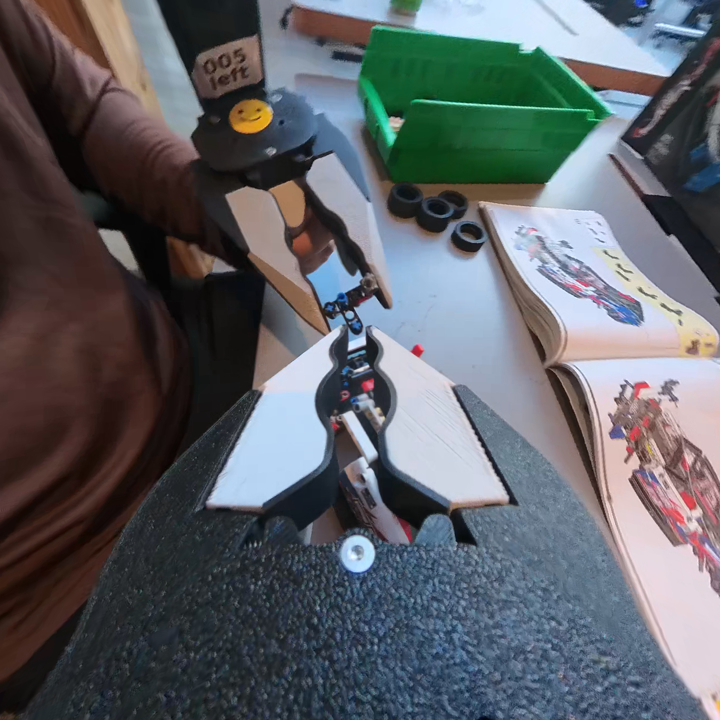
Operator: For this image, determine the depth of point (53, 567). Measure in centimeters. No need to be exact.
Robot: Roughly 23cm.
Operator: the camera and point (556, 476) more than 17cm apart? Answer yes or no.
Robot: No.
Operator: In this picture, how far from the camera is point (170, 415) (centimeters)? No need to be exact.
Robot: Roughly 30cm.
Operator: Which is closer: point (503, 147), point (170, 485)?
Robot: Point (170, 485).
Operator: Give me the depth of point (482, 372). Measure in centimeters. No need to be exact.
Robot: Roughly 30cm.
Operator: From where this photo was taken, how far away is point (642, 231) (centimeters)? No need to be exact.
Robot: Roughly 46cm.
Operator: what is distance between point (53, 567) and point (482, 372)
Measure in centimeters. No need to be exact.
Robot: Roughly 40cm.
